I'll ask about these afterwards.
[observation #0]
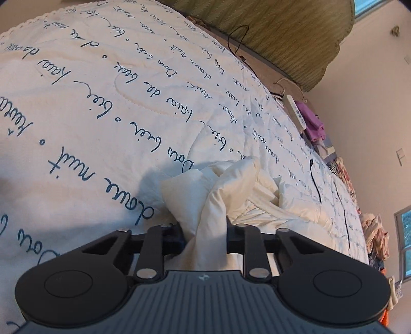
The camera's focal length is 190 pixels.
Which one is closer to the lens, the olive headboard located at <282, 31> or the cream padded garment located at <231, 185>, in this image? cream padded garment
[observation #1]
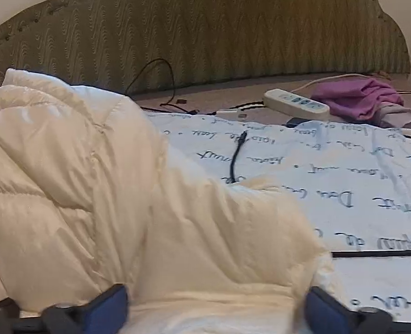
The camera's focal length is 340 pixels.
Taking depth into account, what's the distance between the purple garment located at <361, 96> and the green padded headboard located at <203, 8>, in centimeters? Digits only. 56.7
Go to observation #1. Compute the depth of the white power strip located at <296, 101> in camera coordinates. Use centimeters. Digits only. 75.4
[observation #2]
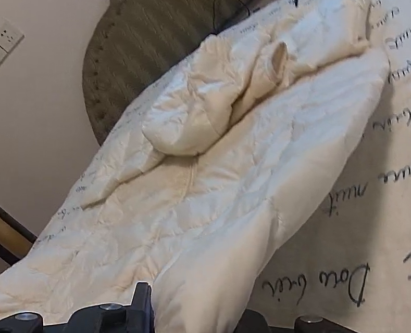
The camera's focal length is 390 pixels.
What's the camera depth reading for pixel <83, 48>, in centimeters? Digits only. 126.7
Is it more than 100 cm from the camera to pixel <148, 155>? no
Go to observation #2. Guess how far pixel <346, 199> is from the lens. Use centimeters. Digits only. 25.3
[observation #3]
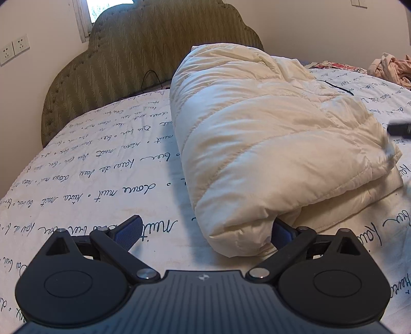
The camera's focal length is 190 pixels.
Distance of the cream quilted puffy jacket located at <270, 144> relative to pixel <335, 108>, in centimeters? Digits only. 12.1
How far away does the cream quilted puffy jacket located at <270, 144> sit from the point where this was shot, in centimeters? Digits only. 12.6
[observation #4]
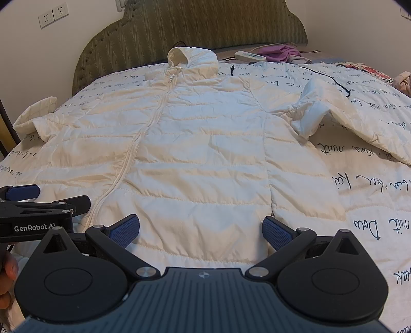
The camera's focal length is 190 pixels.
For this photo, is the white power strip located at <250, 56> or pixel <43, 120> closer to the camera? pixel <43, 120>
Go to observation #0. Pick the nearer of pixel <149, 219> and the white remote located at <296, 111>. pixel <149, 219>
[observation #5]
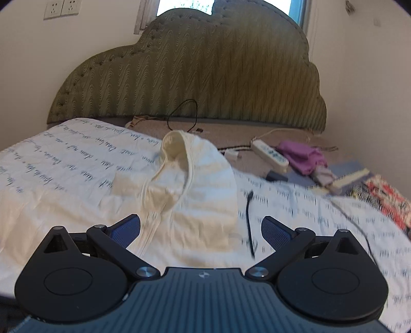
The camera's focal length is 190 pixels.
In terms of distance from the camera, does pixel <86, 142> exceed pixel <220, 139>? no
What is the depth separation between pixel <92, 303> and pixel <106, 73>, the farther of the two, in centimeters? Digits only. 59.7
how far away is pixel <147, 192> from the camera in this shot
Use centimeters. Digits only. 28.7
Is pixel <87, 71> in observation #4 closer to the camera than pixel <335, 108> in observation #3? no
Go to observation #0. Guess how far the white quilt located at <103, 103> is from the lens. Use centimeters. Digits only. 15.3
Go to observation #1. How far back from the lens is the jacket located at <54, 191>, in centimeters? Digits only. 13.7
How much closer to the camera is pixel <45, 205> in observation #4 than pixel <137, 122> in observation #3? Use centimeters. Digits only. 31.5
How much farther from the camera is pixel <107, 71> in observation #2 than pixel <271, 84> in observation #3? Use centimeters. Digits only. 107.7
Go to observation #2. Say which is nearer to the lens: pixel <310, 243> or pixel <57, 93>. pixel <310, 243>
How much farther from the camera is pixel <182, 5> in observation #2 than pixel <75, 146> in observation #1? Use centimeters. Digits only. 113.4
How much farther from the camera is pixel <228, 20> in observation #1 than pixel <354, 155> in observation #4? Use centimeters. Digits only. 83.5
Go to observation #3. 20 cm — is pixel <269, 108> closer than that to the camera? yes
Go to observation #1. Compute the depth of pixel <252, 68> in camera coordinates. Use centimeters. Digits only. 115.9
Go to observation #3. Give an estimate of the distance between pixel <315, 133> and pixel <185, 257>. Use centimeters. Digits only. 15.1
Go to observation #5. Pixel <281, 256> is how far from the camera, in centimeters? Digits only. 6.6
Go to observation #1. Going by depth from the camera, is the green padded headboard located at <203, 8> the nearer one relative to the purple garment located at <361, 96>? no
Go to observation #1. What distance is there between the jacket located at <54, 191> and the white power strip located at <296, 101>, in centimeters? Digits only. 69.4
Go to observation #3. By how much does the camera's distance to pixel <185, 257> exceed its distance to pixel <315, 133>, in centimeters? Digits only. 2.2
